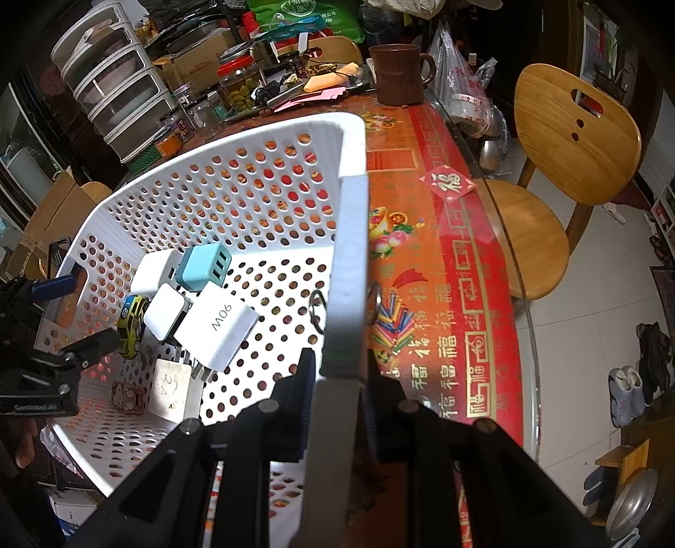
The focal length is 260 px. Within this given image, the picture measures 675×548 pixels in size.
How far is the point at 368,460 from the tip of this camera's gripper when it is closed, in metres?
0.084

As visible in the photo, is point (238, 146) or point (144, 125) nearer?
point (238, 146)

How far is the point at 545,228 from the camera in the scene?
580 millimetres

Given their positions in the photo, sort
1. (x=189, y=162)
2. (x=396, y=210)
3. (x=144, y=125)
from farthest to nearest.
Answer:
(x=144, y=125) > (x=396, y=210) > (x=189, y=162)

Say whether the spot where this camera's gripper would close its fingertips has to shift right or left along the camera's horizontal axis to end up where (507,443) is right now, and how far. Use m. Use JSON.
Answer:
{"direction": "right", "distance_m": 0.050}

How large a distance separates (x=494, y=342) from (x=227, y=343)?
20.0 cm

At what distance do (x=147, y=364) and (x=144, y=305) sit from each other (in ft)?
0.202

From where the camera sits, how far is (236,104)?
45.7cm

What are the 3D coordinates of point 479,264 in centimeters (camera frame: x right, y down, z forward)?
(12.5, -2.1, 19.8)

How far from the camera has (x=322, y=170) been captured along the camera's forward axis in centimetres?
16.1

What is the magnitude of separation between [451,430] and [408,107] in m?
0.474

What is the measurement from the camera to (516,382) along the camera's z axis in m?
0.148

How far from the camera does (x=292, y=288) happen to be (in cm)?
21.7

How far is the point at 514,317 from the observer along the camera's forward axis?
0.170m

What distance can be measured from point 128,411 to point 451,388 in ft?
0.928

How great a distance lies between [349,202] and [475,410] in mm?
161

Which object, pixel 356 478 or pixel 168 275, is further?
pixel 168 275

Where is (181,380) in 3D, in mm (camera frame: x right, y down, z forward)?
(-121, 72, 170)

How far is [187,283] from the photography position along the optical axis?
21.9 centimetres

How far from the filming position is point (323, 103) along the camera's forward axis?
0.424 metres

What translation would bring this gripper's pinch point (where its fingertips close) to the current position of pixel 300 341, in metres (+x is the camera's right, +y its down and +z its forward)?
(-0.026, 0.002, 0.060)

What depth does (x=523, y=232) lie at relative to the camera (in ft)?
1.937

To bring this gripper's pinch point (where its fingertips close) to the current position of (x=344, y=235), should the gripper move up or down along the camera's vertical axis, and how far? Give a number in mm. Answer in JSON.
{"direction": "up", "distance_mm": 53}

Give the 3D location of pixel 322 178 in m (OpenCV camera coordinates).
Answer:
(-0.008, -0.077, 0.169)

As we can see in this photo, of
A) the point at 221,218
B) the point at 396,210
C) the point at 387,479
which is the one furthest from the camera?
the point at 396,210

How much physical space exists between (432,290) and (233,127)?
0.552m

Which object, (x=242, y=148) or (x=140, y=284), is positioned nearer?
(x=242, y=148)
